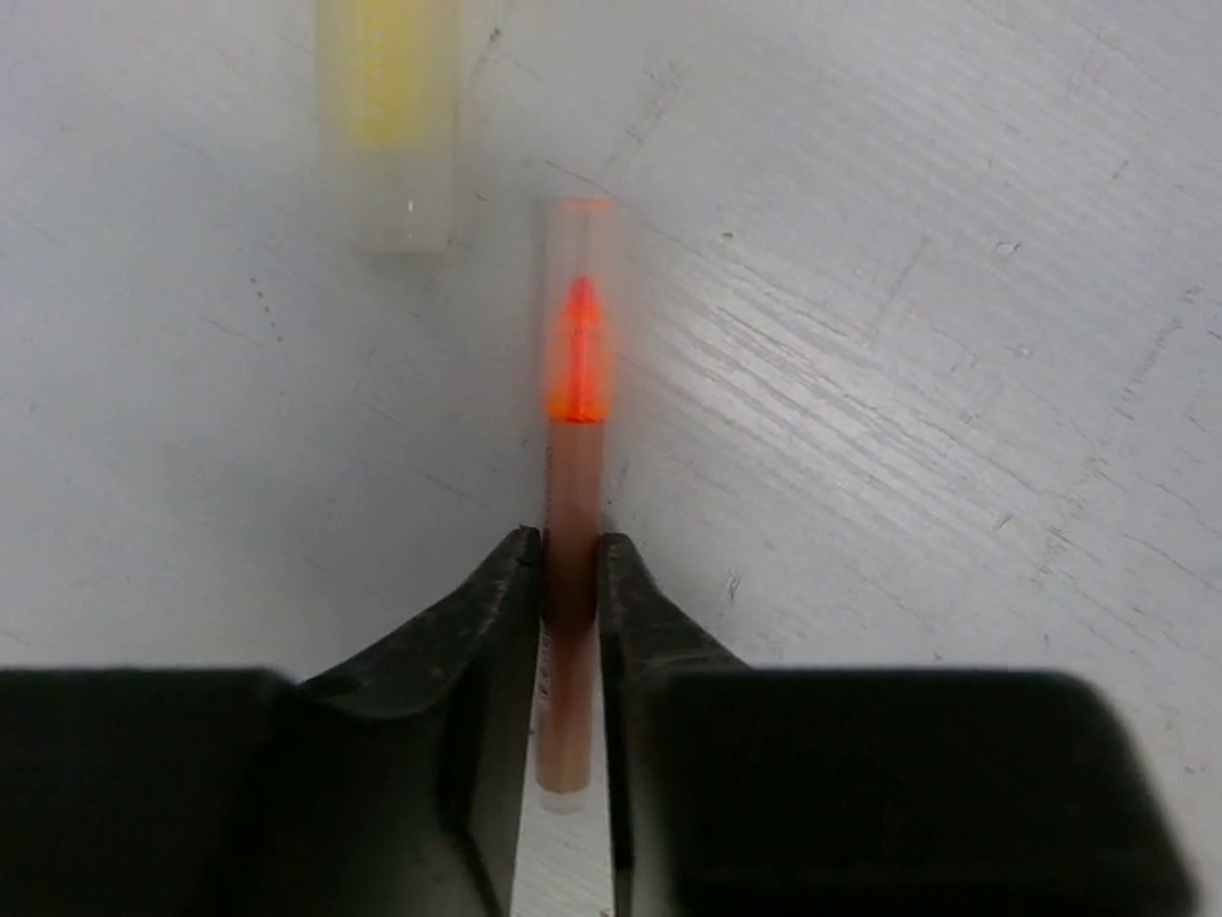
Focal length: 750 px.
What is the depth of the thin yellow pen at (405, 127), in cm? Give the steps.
Physical size ≈ 2.4 cm
Opposite edges: (321, 127), (453, 127)
Size in pixels = 453 − 321 = 132 px
Depth = focal length × physical size / size in pixels = 750 × 2.4 / 132 = 13.6 cm
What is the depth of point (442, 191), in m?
0.138
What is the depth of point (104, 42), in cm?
13.5
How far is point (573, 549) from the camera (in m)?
0.146
